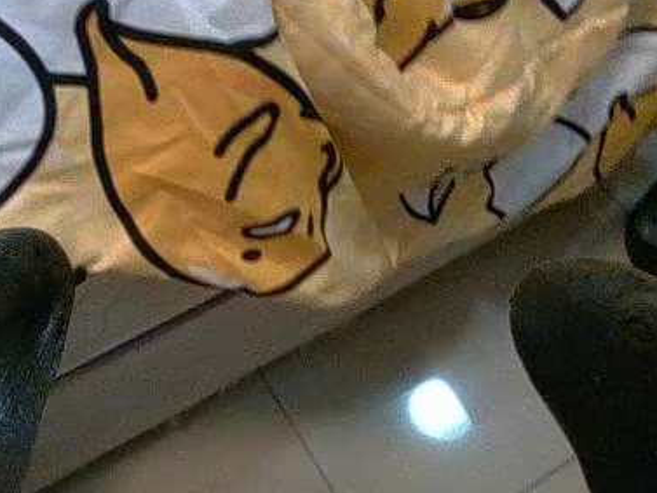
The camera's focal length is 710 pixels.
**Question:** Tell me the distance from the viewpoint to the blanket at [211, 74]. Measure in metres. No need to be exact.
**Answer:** 0.30 m

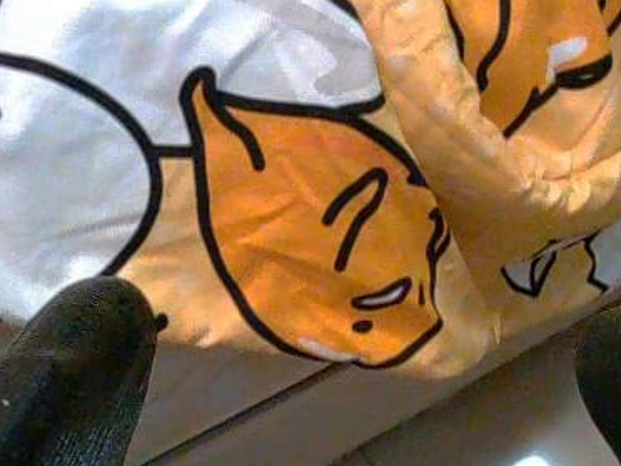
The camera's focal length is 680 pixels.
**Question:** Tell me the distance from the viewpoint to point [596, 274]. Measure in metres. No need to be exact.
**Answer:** 0.55 m

